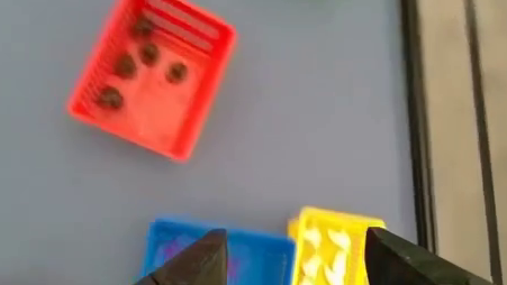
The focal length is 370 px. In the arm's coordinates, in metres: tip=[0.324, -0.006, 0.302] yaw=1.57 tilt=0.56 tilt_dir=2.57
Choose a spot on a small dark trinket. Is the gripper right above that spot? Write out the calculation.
Small dark trinket: pixel (109, 100)
Spot straight below the gripper: (178, 235)
Error right in the picture ≈ -0.075 m
Error up in the picture ≈ 0.139 m
Picture right, in the arm's axes = (cos(yaw), sin(yaw)) = (cos(1.57), sin(1.57)) = (0.001, 1.000)
Picture up, in the arm's axes = (-sin(yaw), cos(yaw)) = (-1.000, 0.001)
Move = error right × picture right + error up × picture up = -0.075 × (0.001, 1.000) + 0.139 × (-1.000, 0.001) = (-0.139, -0.075) m
Target = tip + move = (0.324, -0.006) + (-0.139, -0.075) = (0.185, -0.081) m
Length of the move = √((-0.139)² + (-0.075)²) = 0.158 m
Lined up (within 0.02 m)? 0.158 ≥ 0.02, so no
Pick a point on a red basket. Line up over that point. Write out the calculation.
Red basket: pixel (156, 119)
Spot straight below the gripper: (178, 235)
Error right in the picture ≈ -0.027 m
Error up in the picture ≈ 0.125 m
Picture right, in the arm's axes = (cos(yaw), sin(yaw)) = (cos(1.57), sin(1.57)) = (0.001, 1.000)
Picture up, in the arm's axes = (-sin(yaw), cos(yaw)) = (-1.000, 0.001)
Move = error right × picture right + error up × picture up = -0.027 × (0.001, 1.000) + 0.125 × (-1.000, 0.001) = (-0.125, -0.027) m
Target = tip + move = (0.324, -0.006) + (-0.125, -0.027) = (0.199, -0.033) m
Length of the move = √((-0.125)² + (-0.027)²) = 0.128 m
Lined up to begin with (within 0.02 m)? 0.128 ≥ 0.02, so no
